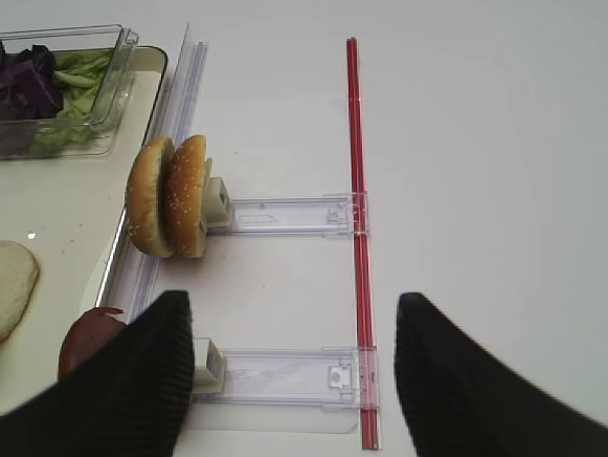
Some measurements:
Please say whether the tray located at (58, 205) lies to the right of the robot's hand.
No.
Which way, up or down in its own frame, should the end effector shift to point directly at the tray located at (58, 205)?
Down.
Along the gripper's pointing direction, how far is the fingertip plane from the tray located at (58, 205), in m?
0.308 m.
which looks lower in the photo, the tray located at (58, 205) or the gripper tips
The gripper tips.
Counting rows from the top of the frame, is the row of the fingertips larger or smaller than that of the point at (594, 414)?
Smaller.
